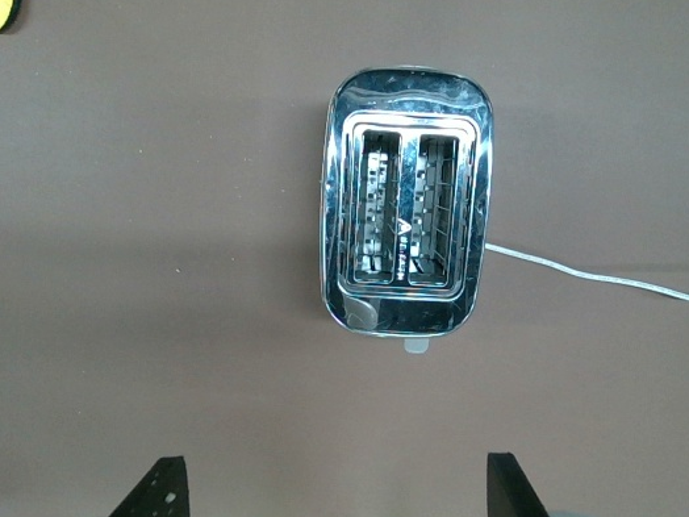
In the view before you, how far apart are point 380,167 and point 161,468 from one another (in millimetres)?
376

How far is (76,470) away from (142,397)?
0.496 ft

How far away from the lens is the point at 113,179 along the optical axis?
65.8 cm

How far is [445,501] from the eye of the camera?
714mm

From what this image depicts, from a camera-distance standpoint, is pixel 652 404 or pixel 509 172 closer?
pixel 509 172

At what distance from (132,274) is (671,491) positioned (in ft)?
2.682

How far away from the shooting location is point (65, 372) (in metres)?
0.703

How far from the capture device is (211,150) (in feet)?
2.125

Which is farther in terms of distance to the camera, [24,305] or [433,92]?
[24,305]

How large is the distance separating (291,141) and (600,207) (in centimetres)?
40.3

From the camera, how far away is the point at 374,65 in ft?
2.045

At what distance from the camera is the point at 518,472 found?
128 mm

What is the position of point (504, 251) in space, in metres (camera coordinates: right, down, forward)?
(0.207, -0.008, 0.650)

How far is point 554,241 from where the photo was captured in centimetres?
64.8

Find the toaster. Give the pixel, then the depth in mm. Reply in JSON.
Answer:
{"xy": [404, 217], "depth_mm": 479}

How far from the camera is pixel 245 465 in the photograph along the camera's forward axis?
715 millimetres

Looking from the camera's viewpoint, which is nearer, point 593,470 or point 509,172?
point 509,172

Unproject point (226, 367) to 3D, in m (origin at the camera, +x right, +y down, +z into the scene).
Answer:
(-0.159, 0.148, 0.693)
